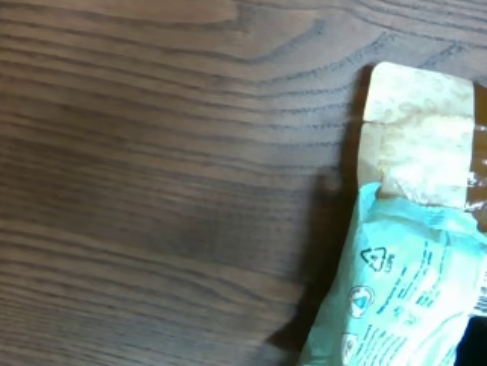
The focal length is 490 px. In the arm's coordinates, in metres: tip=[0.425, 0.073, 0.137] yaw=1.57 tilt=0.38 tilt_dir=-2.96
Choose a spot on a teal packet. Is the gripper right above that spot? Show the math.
Teal packet: at (428, 274)
Spot straight below the gripper: (224, 212)
Gap right in the image ≈ 0.077 m
Gap up in the image ≈ -0.012 m
Image right, in the arm's axes = (cos(yaw), sin(yaw)) = (cos(1.57), sin(1.57)) = (0.001, 1.000)
Image up, in the arm's axes = (-sin(yaw), cos(yaw)) = (-1.000, 0.001)
Move = gap right × image right + gap up × image up = 0.077 × (0.001, 1.000) + (-0.012) × (-1.000, 0.001) = (0.012, 0.077) m
Goal = tip + move = (0.425, 0.073) + (0.012, 0.077) = (0.437, 0.150) m
Distance to move = √(0.012² + 0.077²) = 0.078 m
Lined up (within 0.02 m)? 0.078 ≥ 0.02, so no
